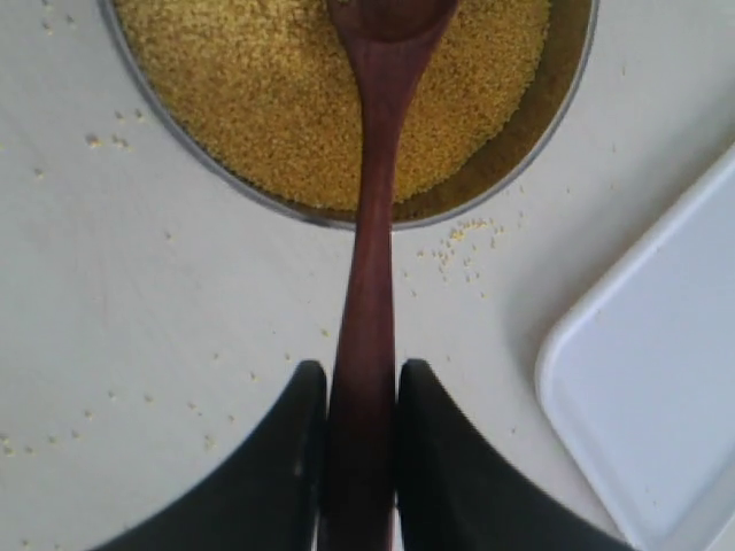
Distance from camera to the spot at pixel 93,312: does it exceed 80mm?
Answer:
yes
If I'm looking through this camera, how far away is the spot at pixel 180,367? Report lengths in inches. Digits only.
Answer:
7.9
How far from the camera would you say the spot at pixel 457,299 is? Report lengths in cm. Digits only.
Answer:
24.7
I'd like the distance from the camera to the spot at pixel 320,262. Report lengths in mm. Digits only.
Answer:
217
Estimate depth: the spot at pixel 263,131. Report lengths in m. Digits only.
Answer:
0.156
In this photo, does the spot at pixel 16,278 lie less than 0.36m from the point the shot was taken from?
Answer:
yes
